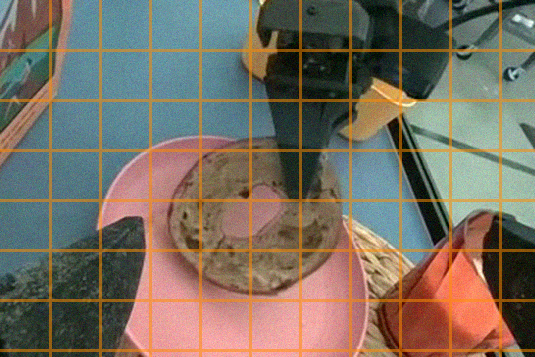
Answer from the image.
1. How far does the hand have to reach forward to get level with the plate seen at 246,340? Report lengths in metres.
The plate seen at 246,340: 0.133 m.
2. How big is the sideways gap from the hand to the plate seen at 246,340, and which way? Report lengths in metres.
0.022 m left or so.
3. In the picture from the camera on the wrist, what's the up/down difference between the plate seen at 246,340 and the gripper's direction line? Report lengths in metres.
Roughly 0.156 m down.
